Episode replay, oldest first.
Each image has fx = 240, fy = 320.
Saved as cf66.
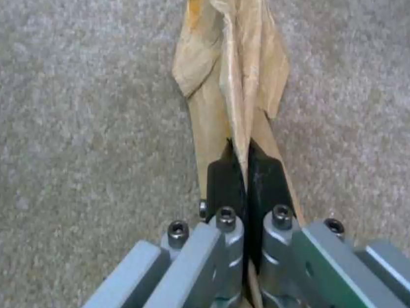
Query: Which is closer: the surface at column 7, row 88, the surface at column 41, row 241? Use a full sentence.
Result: When the surface at column 7, row 88 and the surface at column 41, row 241 are compared by distance to the camera, the closer is the surface at column 41, row 241.
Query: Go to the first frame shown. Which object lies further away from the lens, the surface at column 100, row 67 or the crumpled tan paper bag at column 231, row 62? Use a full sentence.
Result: Of the surface at column 100, row 67 and the crumpled tan paper bag at column 231, row 62, the more remote from the camera is the surface at column 100, row 67.
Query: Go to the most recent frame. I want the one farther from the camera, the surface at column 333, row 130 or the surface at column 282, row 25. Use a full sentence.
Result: Of the surface at column 333, row 130 and the surface at column 282, row 25, the one sitting further away is the surface at column 282, row 25.
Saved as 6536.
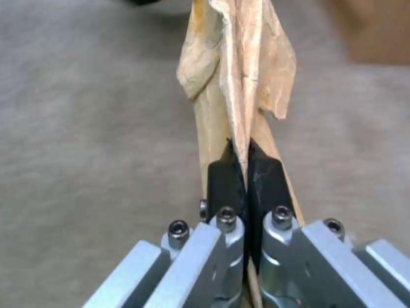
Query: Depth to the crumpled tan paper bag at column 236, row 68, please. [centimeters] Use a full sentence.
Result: The crumpled tan paper bag at column 236, row 68 has a depth from the camera of 12.6 cm.
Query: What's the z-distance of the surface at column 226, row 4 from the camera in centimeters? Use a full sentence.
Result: The estimated depth of the surface at column 226, row 4 from the camera is 13.2 cm.
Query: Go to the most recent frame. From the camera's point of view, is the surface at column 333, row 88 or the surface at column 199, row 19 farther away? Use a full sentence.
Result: Of the surface at column 199, row 19 and the surface at column 333, row 88, the more remote from the camera is the surface at column 333, row 88.
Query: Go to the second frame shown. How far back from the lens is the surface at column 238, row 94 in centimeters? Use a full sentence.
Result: From the lens, the surface at column 238, row 94 is about 12.4 cm away.
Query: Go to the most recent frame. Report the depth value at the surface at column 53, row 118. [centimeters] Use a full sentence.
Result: The z-distance from the camera to the surface at column 53, row 118 is 29.9 cm.
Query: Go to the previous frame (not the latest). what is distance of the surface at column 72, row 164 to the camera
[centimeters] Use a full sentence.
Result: In camera coordinates, the surface at column 72, row 164 has a depth of 13.0 cm.
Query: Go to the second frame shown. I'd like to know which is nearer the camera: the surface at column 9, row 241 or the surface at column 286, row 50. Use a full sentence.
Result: Weighing the surface at column 9, row 241 against the surface at column 286, row 50 for camera distance, the nearer is the surface at column 286, row 50.
